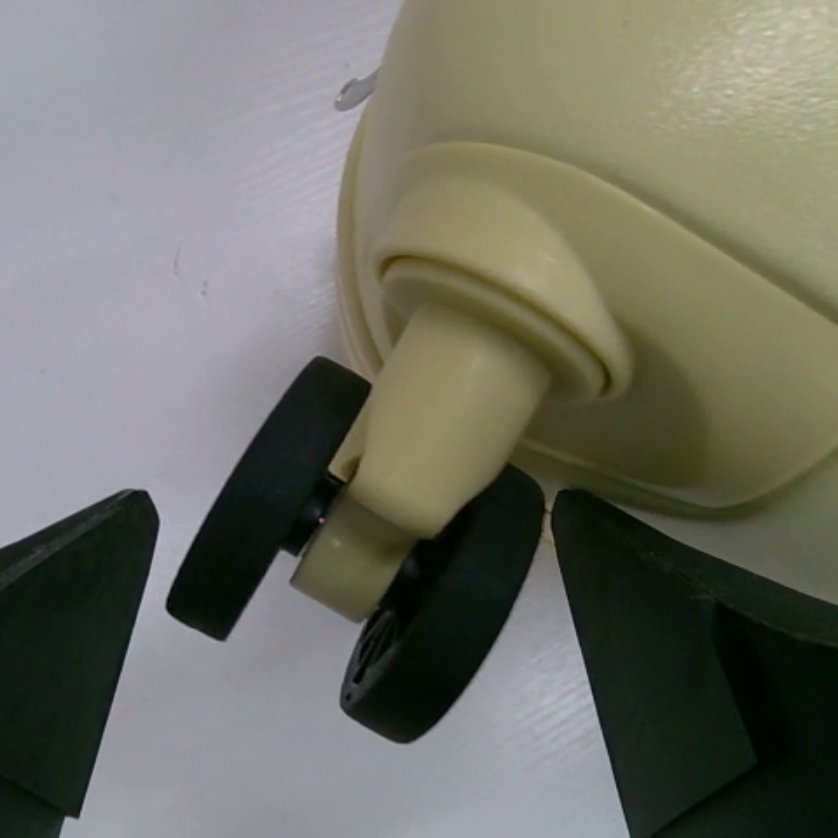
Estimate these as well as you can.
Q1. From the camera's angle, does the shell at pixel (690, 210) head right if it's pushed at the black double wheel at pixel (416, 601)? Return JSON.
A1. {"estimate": "no"}

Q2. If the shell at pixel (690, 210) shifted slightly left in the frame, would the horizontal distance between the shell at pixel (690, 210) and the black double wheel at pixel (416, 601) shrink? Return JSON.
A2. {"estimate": "yes"}

